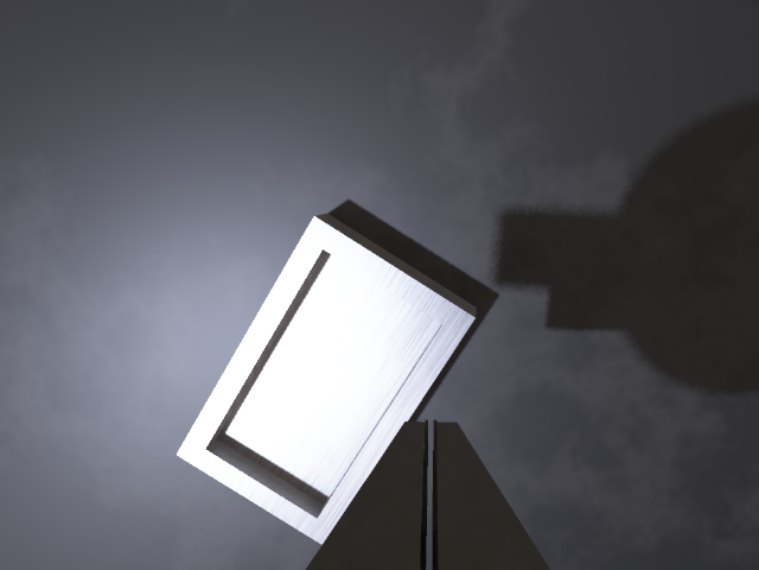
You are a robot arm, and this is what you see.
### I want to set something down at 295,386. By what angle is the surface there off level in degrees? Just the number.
0

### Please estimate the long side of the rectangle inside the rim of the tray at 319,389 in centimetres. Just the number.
7

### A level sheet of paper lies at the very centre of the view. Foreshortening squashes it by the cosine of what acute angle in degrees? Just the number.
14

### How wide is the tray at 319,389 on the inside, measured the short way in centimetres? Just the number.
4

